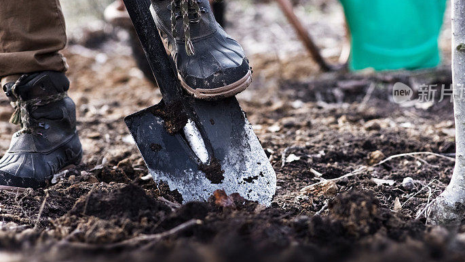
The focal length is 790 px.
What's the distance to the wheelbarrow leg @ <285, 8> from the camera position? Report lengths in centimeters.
191.5 cm
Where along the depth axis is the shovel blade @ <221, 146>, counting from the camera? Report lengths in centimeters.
120.6 cm
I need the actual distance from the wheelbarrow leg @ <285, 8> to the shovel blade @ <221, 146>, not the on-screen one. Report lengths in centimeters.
77.1 cm
